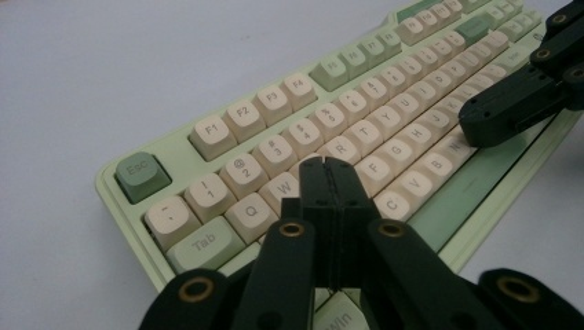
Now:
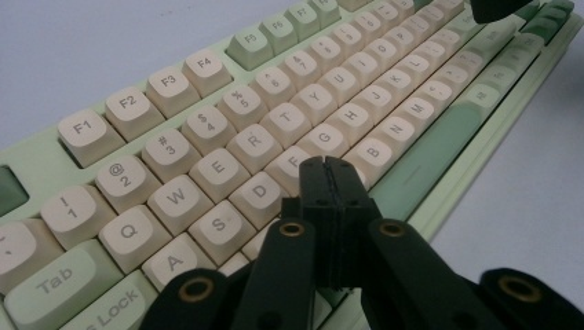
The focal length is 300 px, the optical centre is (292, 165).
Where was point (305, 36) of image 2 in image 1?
[373, 65]
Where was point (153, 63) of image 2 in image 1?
[238, 80]
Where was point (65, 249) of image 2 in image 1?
[201, 221]
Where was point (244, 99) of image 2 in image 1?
[330, 116]
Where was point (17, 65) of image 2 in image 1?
[130, 76]
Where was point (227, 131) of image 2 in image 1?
[319, 140]
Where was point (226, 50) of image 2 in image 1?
[310, 74]
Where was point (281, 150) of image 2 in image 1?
[360, 158]
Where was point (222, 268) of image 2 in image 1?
hidden
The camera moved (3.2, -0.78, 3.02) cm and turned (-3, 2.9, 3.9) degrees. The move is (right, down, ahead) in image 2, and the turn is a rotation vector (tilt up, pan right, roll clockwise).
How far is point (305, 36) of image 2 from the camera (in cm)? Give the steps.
Match in image 1: (373, 65)
Lens distortion: small
Corrected for the turn = (373, 65) rotated by (3, -2.9, -3.9) degrees = (351, 44)
Parallax in x = 351 - 305 = 46 px
Pixels from centre = 351 - 292 = 59 px
Depth = (focal length · move right - pixels from centre · move ahead) / parallax = (300 · 3.2 - 59 · 3.02) / 46 = (960 - 178.18) / 46 = 781.82 / 46 = 17.0 cm
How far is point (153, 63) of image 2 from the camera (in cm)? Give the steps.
Match in image 1: (238, 80)
Lens distortion: small
Corrected for the turn = (238, 80) rotated by (3, -2.9, -3.9) degrees = (215, 66)
Parallax in x = 215 - 153 = 62 px
Pixels from centre = 215 - 292 = -77 px
Depth = (focal length · move right - pixels from centre · move ahead) / parallax = (300 · 3.2 - (-77) · 3.02) / 62 = (960 - (-232.54)) / 62 = 1192.54 / 62 = 19.2 cm
